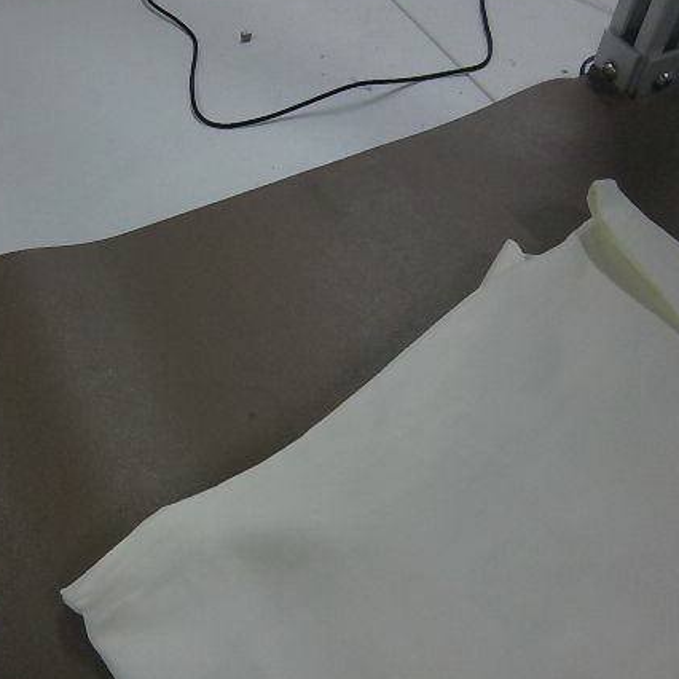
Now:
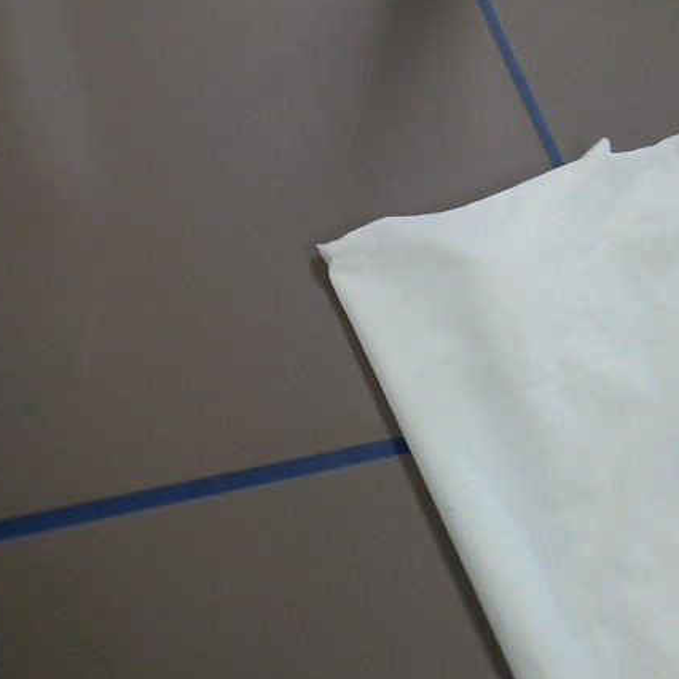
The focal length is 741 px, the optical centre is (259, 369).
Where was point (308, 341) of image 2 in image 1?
out of view
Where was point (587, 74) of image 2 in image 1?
out of view
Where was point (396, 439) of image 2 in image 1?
out of view
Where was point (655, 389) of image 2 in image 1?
out of view
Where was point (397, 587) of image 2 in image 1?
out of view
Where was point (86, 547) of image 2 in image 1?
out of view
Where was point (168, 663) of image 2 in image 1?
out of view
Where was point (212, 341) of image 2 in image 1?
out of view
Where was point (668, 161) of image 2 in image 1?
out of view
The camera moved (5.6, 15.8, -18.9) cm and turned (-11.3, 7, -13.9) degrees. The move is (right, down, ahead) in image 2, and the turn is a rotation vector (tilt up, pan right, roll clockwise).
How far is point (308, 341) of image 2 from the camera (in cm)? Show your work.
Match in image 1: out of view, so can't triangulate
Depth ≈ 42.3 cm
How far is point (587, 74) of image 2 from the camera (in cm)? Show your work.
Match in image 1: out of view, so can't triangulate
Depth ≈ 54.3 cm
